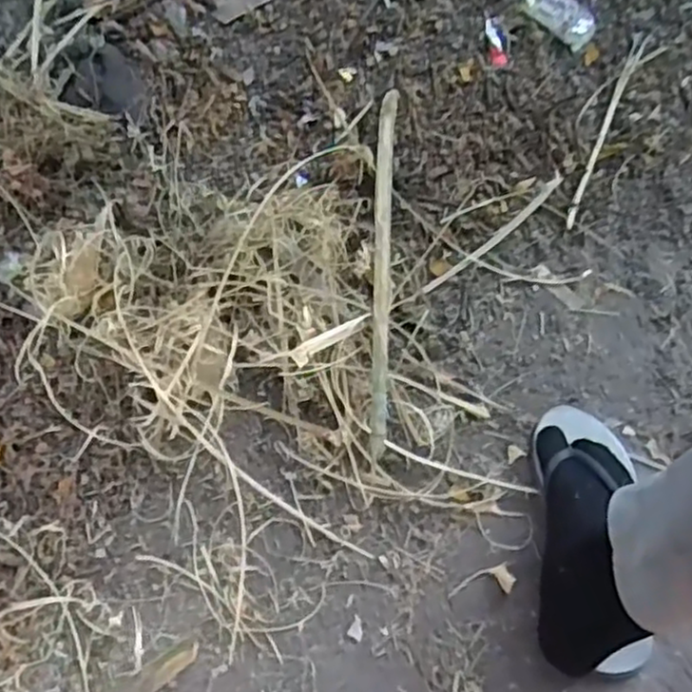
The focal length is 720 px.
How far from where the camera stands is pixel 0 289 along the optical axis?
2.521 ft

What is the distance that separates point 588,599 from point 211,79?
70.8 centimetres

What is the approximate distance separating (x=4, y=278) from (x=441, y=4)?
25.56 inches

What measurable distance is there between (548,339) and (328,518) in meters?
0.33

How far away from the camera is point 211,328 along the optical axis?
74.7 centimetres

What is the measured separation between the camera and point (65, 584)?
0.70 m

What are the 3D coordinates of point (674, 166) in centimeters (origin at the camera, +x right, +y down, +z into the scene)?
(42.0, -22.9, 91.7)

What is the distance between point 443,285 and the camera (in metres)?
0.84

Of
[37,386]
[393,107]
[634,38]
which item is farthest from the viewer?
[634,38]

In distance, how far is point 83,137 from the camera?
78.0 cm

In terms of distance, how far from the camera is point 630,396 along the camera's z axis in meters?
0.79

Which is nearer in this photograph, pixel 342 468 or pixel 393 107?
pixel 342 468

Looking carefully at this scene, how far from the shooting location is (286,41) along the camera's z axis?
0.90 metres

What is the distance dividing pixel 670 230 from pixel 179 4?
2.189 ft

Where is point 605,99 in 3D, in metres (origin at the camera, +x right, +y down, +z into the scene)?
(0.342, -0.325, 0.945)

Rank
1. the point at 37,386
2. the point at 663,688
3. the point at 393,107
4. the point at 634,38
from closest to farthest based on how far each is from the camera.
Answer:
the point at 663,688, the point at 37,386, the point at 393,107, the point at 634,38

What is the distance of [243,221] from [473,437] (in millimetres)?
337

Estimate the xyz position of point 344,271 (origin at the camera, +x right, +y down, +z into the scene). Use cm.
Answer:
(-0.2, -8.3, 80.0)

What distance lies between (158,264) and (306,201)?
0.584 ft

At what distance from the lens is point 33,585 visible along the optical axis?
0.70 meters

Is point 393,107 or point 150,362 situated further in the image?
point 393,107

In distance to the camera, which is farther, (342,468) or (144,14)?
(144,14)

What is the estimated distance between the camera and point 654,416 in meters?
0.78
